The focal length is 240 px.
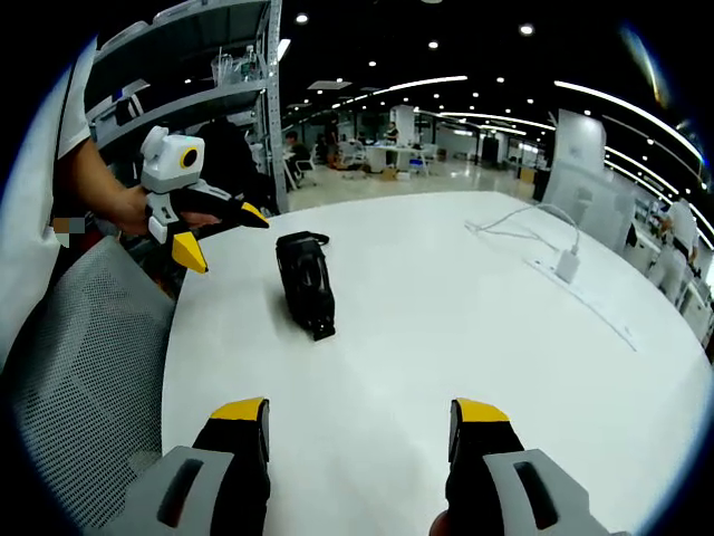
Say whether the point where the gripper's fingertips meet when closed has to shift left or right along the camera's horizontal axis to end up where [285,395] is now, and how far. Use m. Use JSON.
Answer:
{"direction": "left", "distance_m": 0.067}

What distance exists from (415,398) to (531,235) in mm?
470

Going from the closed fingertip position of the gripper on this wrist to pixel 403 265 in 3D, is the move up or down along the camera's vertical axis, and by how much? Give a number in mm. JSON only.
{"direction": "up", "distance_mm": 88}

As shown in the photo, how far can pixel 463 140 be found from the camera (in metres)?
4.487

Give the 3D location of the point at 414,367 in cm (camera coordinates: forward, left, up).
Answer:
(19.5, -4.8, -7.4)

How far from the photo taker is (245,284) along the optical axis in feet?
1.071

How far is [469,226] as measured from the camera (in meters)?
0.448

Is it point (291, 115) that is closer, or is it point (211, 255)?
point (211, 255)

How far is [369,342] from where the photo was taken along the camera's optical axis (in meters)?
0.226

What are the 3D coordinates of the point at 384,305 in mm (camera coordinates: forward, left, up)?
(272, -28, -26)

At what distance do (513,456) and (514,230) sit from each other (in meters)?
0.519

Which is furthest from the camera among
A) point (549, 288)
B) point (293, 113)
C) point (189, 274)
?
point (293, 113)

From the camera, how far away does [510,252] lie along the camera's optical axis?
354mm

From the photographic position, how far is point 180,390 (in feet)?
0.564

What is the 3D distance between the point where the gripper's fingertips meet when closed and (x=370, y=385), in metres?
0.062

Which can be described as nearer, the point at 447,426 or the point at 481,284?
the point at 447,426

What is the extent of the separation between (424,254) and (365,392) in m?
0.248

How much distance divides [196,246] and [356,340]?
180 millimetres

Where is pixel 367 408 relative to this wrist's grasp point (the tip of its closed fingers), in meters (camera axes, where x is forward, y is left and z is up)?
(0.040, -0.002, -0.035)

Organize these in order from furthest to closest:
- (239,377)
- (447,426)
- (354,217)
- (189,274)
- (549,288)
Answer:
(354,217) > (189,274) > (549,288) > (239,377) > (447,426)

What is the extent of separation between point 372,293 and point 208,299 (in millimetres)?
239

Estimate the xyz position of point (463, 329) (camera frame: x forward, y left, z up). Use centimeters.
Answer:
(22.5, -10.7, -4.8)

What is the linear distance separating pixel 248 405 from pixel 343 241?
0.360 m

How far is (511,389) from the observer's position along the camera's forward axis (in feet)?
0.536

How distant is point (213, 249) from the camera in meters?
0.443

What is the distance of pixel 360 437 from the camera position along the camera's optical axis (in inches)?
5.74

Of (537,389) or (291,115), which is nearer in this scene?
(537,389)
